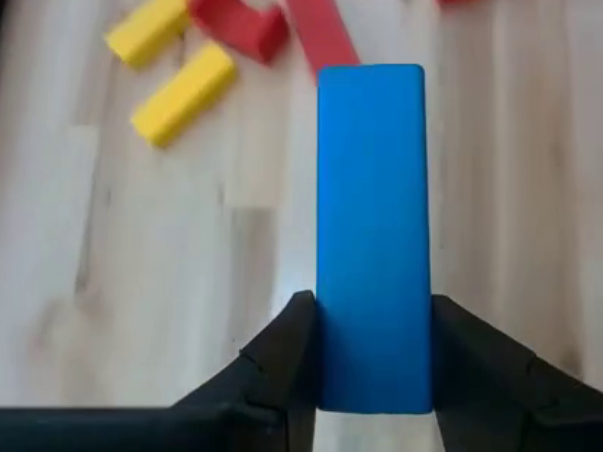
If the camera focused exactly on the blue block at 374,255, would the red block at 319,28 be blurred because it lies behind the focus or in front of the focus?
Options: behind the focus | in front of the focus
behind the focus
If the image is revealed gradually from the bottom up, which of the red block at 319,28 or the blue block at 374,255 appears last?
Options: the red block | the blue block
the red block
